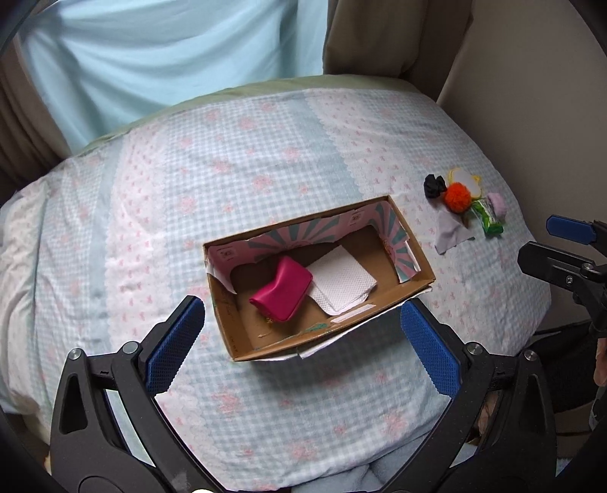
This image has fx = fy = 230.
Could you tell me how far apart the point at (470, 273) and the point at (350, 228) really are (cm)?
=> Around 31 centimeters.
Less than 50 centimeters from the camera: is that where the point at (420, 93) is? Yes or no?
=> No.
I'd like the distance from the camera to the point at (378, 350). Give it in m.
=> Around 0.36 meters.
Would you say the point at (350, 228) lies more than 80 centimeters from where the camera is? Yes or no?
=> No.
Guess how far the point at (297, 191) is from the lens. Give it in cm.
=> Around 49 centimeters.
